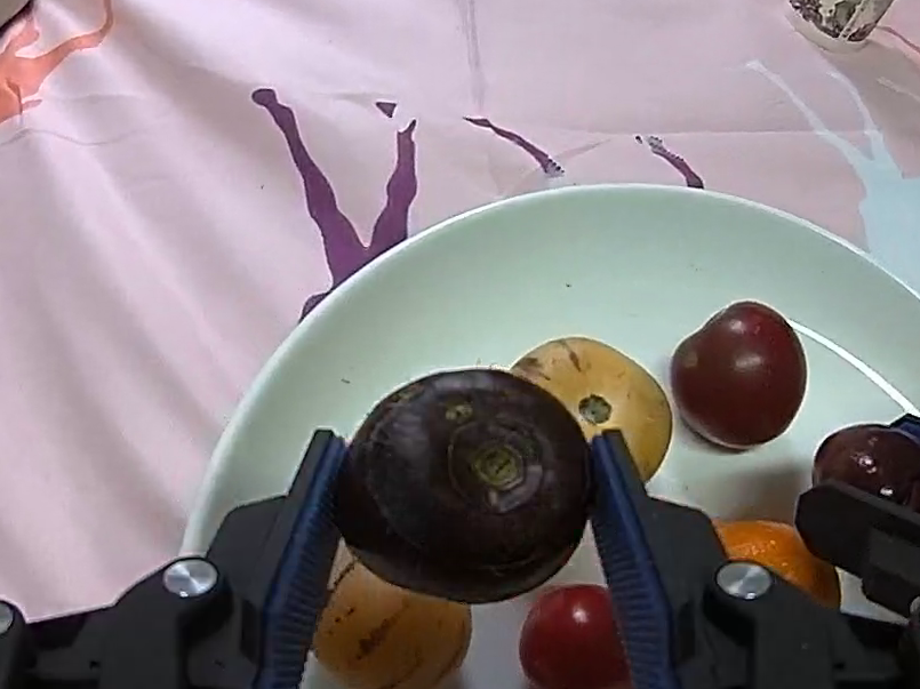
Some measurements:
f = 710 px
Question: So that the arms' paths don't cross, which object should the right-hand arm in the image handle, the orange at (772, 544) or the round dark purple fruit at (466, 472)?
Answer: The orange

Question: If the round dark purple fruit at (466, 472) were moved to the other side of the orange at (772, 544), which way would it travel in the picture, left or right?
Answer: Right

